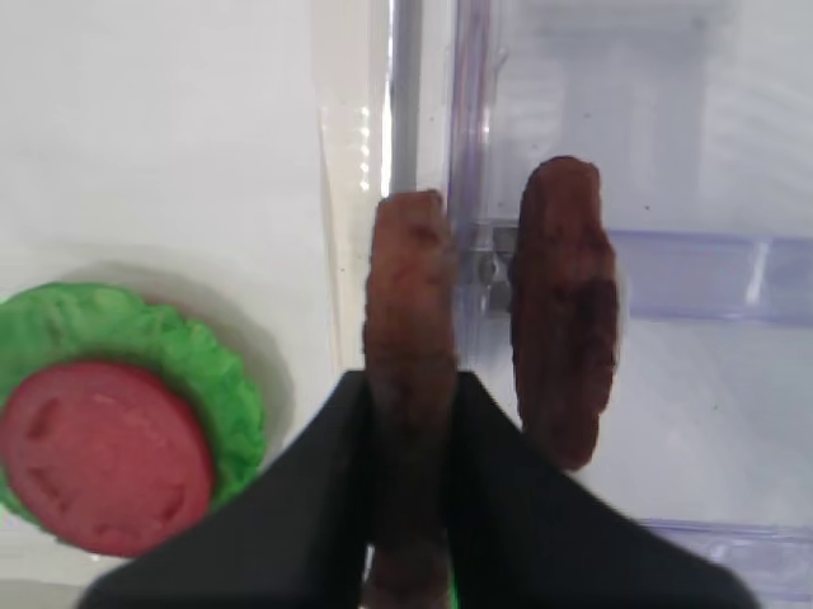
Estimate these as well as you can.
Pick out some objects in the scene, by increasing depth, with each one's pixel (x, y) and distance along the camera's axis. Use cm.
clear plastic container: [695, 117]; 22.0 cm
green lettuce leaf: [41, 327]; 22.8 cm
red tomato slice: [107, 458]; 23.2 cm

